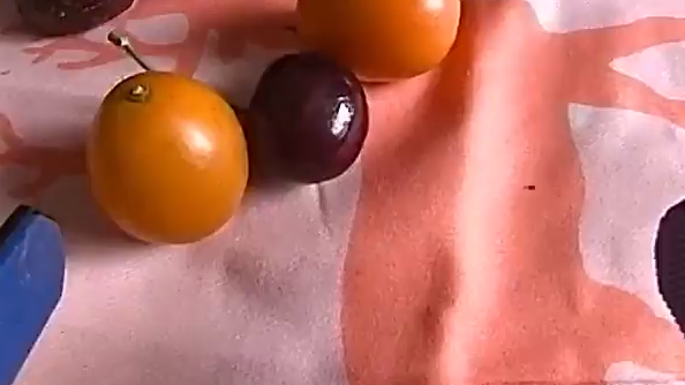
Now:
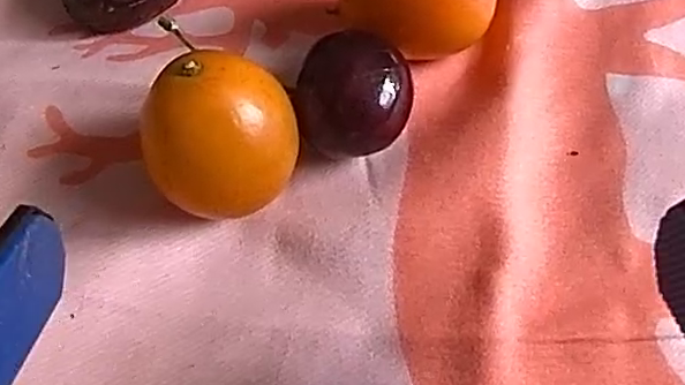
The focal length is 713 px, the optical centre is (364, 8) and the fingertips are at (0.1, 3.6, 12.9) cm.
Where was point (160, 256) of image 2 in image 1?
[109, 277]
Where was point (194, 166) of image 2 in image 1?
[141, 190]
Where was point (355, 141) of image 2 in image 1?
[307, 169]
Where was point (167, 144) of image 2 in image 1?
[114, 167]
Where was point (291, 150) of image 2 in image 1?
[240, 176]
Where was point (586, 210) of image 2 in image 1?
[541, 248]
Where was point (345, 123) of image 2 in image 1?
[297, 151]
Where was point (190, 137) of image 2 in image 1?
[137, 161]
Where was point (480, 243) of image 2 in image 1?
[431, 279]
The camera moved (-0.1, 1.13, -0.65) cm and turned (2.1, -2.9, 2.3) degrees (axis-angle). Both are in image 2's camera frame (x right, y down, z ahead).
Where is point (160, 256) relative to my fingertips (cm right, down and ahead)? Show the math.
Same point in image 1: (109, 277)
Lens distortion: too large to triangulate
Depth by eye ~ 15.2 cm
Right of the camera ~ -4.7 cm
Down from the camera ~ 5.7 cm
From the fingertips = (right, down, depth) - fingertips = (-4.7, 5.7, 15.2) - (0.1, 3.6, 12.9) = (-4.8, 2.1, 2.3) cm
Would closing now pinch that exact spot? no
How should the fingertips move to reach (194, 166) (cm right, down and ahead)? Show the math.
Same point in image 1: (141, 190)
Lens distortion: too large to triangulate
Depth by eye ~ 14.1 cm
Right of the camera ~ -3.5 cm
Down from the camera ~ 3.3 cm
From the fingertips = (right, down, depth) - fingertips = (-3.5, 3.3, 14.1) - (0.1, 3.6, 12.9) = (-3.6, -0.3, 1.2) cm
Would closing now pinch that exact spot? maybe
